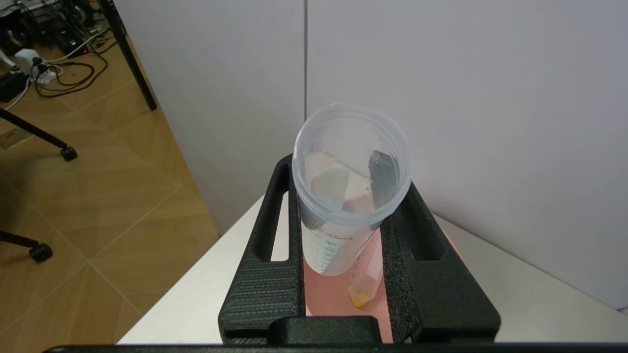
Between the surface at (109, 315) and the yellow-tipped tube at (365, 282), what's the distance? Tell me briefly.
107.7 cm or so.
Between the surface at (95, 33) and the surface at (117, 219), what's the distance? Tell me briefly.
168.6 cm or so.
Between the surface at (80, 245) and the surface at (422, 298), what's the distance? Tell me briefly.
147.2 cm or so.
